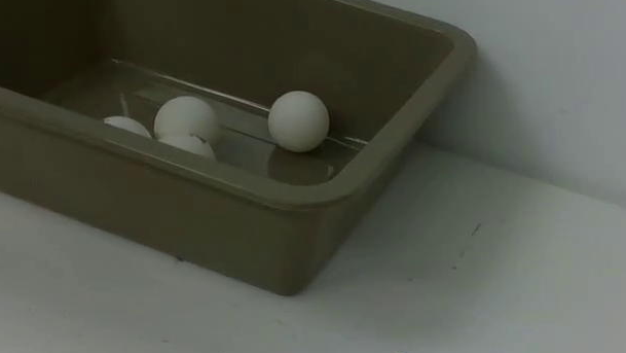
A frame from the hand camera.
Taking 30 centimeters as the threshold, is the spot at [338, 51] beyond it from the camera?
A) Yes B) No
A
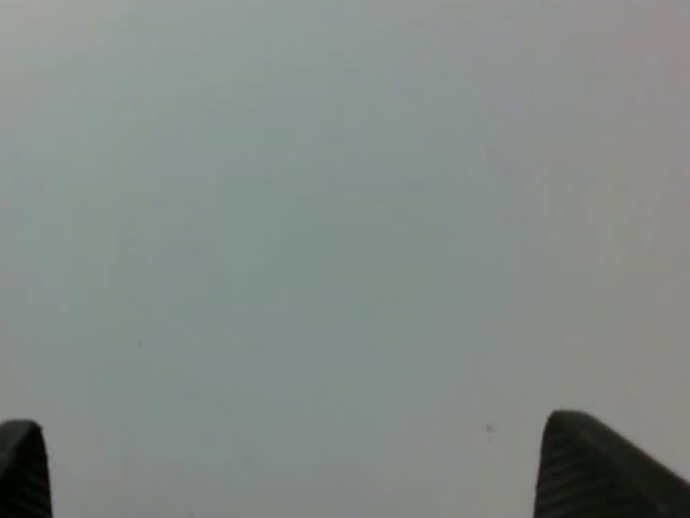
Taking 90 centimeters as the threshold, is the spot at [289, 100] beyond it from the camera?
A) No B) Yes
A
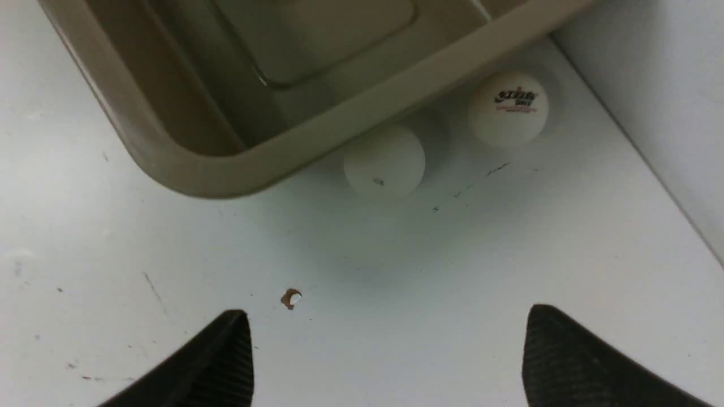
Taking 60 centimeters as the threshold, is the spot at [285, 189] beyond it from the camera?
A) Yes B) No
B
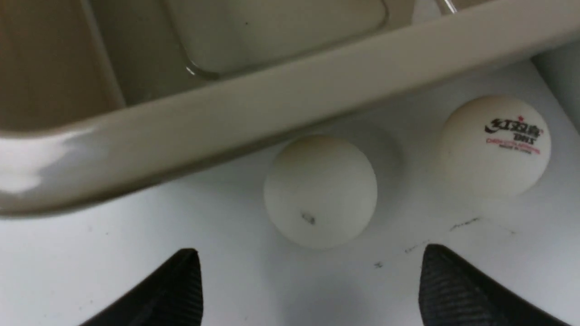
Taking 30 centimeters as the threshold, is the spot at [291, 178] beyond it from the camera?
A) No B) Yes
A
